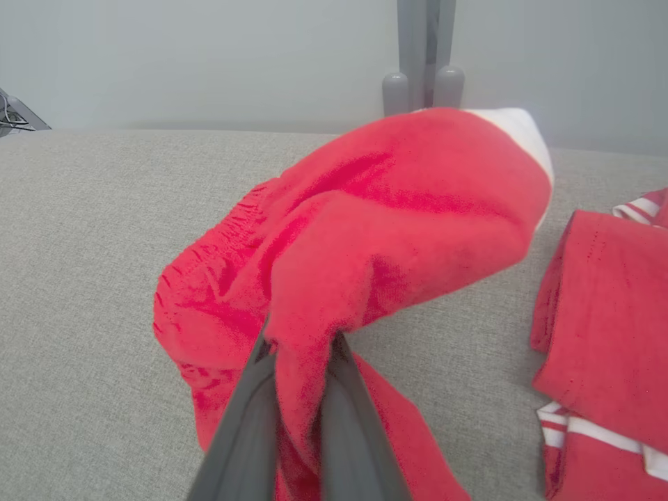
> If I'm looking through this camera, how far away is the point at (648, 432)?
About 15.6 centimeters
> How far back from the lens is the point at (63, 118)?
About 76.0 centimeters
> Please tell me the depth of the point at (285, 122) as seen from the camera.
About 62.2 centimeters
> whether the point at (456, 356) is farther from the viewer than the point at (116, 225)
Answer yes or no.
No
> Range to the point at (491, 418)?
About 18.1 centimeters
> Distance, the point at (522, 339) to the point at (285, 122)?
About 54.4 centimeters
